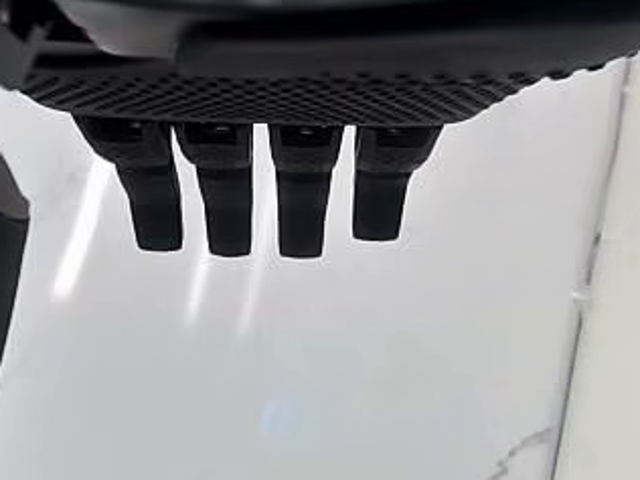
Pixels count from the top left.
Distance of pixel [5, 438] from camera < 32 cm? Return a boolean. False
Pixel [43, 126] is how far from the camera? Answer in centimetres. 51.5 cm.
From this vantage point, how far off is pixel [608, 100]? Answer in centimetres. 51.7 cm.
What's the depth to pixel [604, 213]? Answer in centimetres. 50.7 cm.
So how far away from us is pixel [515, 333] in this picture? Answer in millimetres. 501 mm.
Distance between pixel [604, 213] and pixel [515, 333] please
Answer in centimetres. 12.0 cm.
